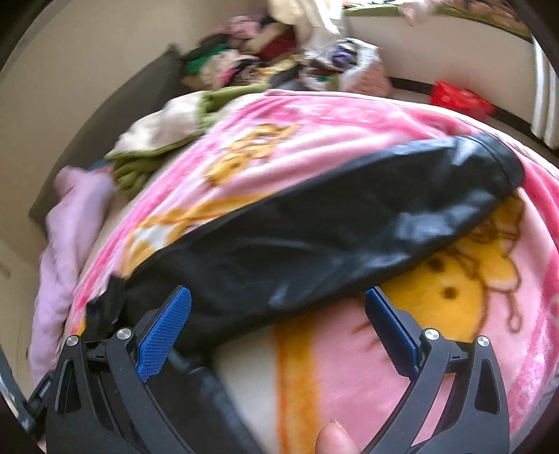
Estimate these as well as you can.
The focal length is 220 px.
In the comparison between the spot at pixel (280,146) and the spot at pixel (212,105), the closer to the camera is the spot at pixel (280,146).
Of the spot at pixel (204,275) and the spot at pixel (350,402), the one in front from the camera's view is the spot at pixel (350,402).
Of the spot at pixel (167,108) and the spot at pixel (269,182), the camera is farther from the spot at pixel (167,108).
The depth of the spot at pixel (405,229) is 6.2 inches.
